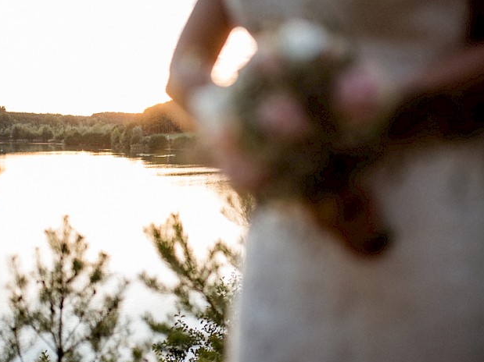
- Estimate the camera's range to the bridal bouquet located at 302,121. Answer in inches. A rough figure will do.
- 33in
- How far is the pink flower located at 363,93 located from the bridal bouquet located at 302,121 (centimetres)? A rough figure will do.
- 8cm
